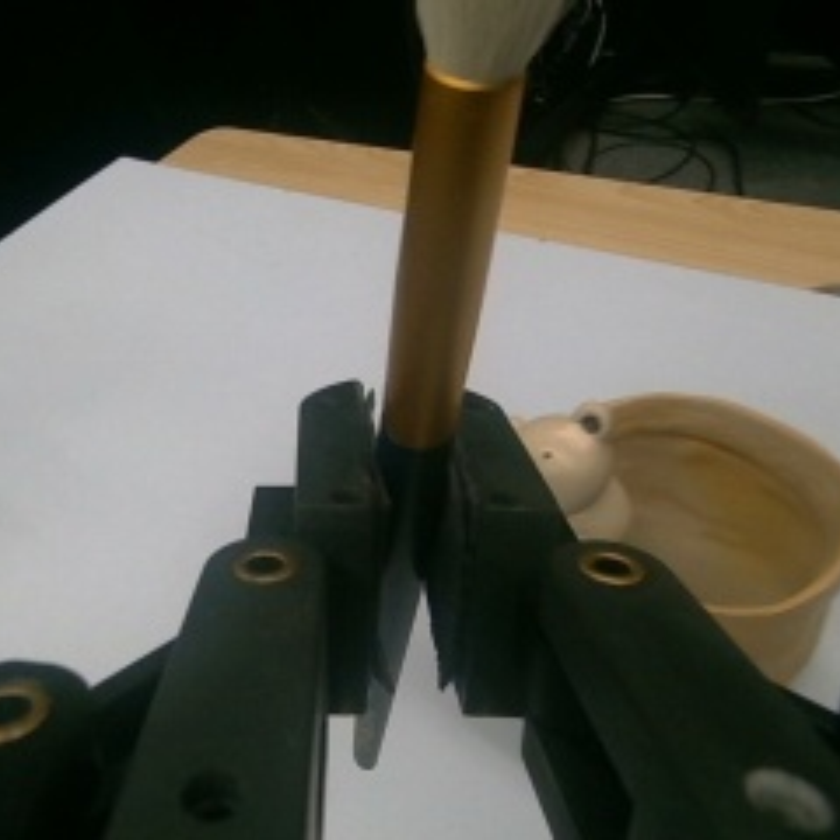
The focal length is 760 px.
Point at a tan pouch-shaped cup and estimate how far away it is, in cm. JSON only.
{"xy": [747, 502], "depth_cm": 22.8}
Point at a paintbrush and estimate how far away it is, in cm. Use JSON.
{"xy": [481, 33], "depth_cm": 6.1}
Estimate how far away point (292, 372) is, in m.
0.393
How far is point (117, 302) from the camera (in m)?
0.482
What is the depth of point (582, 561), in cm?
7.2
